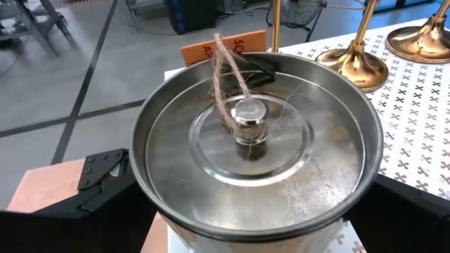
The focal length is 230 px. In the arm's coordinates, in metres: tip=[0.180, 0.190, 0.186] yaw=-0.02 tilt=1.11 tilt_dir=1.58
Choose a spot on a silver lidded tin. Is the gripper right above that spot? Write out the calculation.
Silver lidded tin: pixel (254, 147)
Where the gripper would land: (248, 168)
Error right in the picture ≈ 0.002 m
Error up in the picture ≈ -0.003 m
Picture right, in the arm's axes = (cos(yaw), sin(yaw)) = (cos(-0.02), sin(-0.02)) = (1.000, -0.020)
Picture up, in the arm's axes = (-sin(yaw), cos(yaw)) = (0.020, 1.000)
Move = error right × picture right + error up × picture up = 0.002 × (1.000, -0.020) + (-0.003) × (0.020, 1.000) = (0.002, -0.003) m
Goal = tip + move = (0.180, 0.190) + (0.002, -0.003) = (0.182, 0.187) m
Length of the move = √(0.002² + (-0.003)²) = 0.004 m
Lined up (within 0.02 m)? 0.004 < 0.02, so yes
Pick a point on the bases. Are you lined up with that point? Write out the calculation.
Bases: pixel (355, 67)
Where the gripper would land: (248, 168)
Error right in the picture ≈ 0.105 m
Error up in the picture ≈ 0.119 m
Picture right, in the arm's axes = (cos(yaw), sin(yaw)) = (cos(-0.02), sin(-0.02)) = (1.000, -0.020)
Picture up, in the arm's axes = (-sin(yaw), cos(yaw)) = (0.020, 1.000)
Move = error right × picture right + error up × picture up = 0.105 × (1.000, -0.020) + 0.119 × (0.020, 1.000) = (0.107, 0.117) m
Goal = tip + move = (0.180, 0.190) + (0.107, 0.117) = (0.287, 0.307) m
Length of the move = √(0.107² + 0.117²) = 0.159 m
Lined up (within 0.02 m)? 0.159 ≥ 0.02, so no
